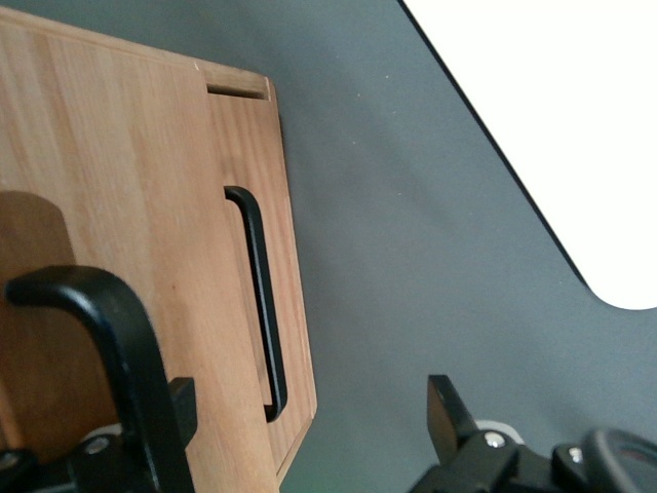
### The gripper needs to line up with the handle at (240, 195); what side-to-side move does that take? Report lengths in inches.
left 1.9

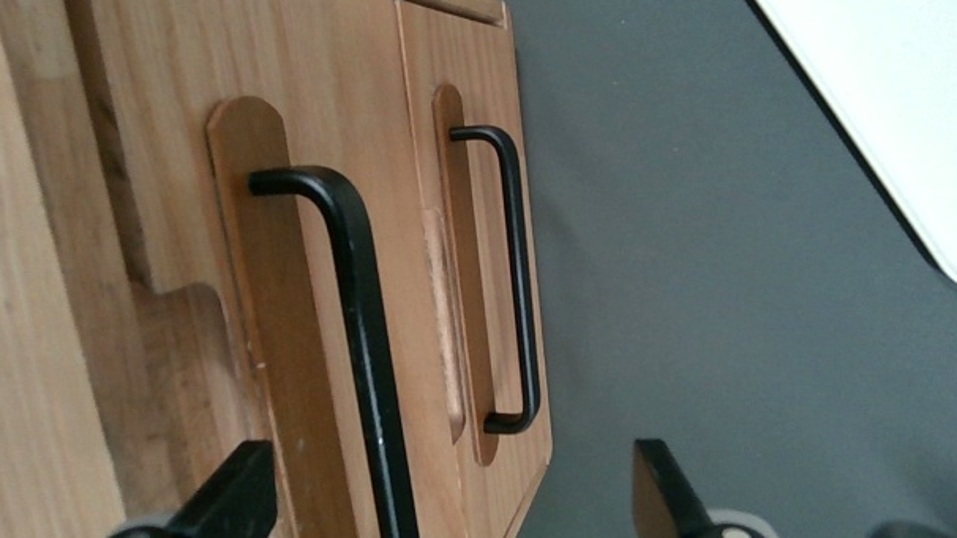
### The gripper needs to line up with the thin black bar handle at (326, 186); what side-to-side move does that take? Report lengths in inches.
left 1.3

